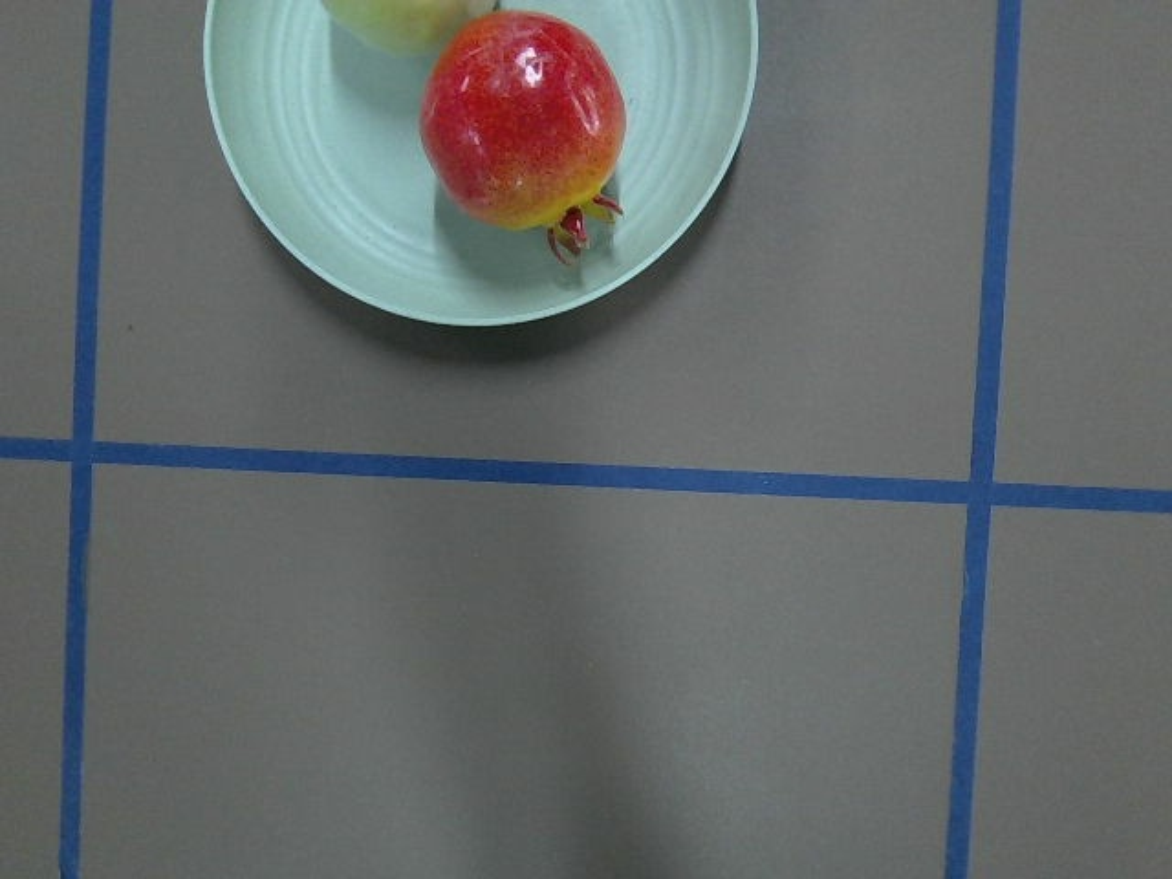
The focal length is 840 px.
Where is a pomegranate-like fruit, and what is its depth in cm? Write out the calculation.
Location: (526, 121)
Endpoints: (432, 74), (613, 167)
Apparent size = sqrt((613 - 432)^2 + (167 - 74)^2) = 203 px
True size: about 7.5 cm
Depth = focal length * true size / apparent size = 840 * 7.5 / 203 = 31.0 cm
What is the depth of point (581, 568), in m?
0.380
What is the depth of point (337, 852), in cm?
39.0
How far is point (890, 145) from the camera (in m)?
0.367
